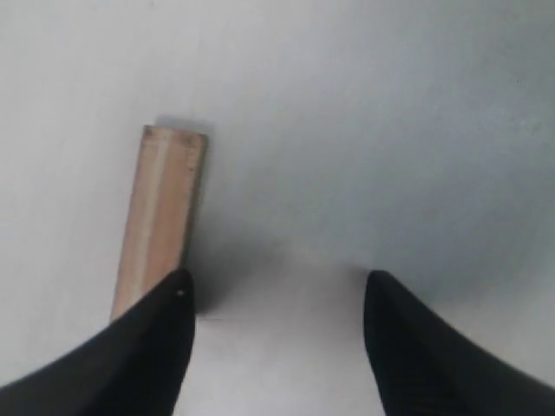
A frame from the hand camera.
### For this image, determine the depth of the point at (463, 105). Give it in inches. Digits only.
4.8

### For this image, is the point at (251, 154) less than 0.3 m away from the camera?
yes

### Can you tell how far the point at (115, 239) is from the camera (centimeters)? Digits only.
13.4

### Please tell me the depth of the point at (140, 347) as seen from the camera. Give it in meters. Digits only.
0.079

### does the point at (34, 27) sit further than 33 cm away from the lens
no

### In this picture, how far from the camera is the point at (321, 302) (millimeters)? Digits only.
128

